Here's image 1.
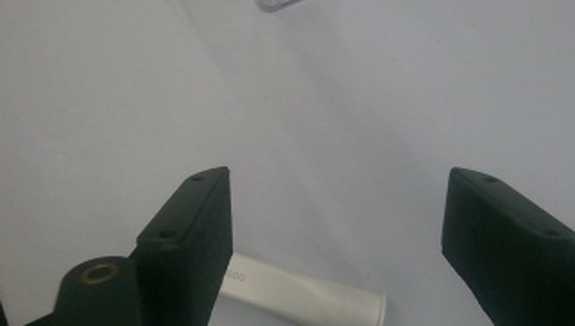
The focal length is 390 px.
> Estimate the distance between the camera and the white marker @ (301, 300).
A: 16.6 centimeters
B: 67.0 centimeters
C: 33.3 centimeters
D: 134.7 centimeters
A: 16.6 centimeters
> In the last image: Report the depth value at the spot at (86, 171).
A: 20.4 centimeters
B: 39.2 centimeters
A: 20.4 centimeters
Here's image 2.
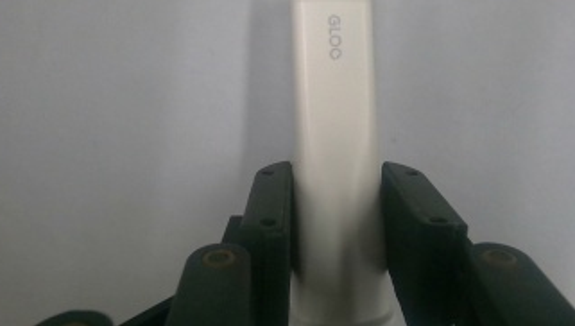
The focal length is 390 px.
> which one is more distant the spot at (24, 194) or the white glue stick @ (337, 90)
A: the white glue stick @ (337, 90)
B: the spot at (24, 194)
B: the spot at (24, 194)
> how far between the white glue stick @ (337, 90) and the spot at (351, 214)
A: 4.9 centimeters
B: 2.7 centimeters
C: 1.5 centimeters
B: 2.7 centimeters
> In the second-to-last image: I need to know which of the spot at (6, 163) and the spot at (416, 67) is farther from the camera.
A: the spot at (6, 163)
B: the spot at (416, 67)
B: the spot at (416, 67)
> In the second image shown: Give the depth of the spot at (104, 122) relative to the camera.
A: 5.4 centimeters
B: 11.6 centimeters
B: 11.6 centimeters
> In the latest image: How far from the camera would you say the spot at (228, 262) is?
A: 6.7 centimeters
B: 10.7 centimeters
A: 6.7 centimeters
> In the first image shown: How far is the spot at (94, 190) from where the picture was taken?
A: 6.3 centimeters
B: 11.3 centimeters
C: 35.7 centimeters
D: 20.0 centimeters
D: 20.0 centimeters
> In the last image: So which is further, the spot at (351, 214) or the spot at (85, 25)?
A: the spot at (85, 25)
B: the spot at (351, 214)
A: the spot at (85, 25)
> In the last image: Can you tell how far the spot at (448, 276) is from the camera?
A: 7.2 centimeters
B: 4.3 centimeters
A: 7.2 centimeters
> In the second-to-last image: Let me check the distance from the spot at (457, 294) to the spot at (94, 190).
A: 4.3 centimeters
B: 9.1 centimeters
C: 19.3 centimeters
C: 19.3 centimeters
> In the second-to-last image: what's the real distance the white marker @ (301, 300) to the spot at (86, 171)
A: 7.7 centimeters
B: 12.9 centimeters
B: 12.9 centimeters
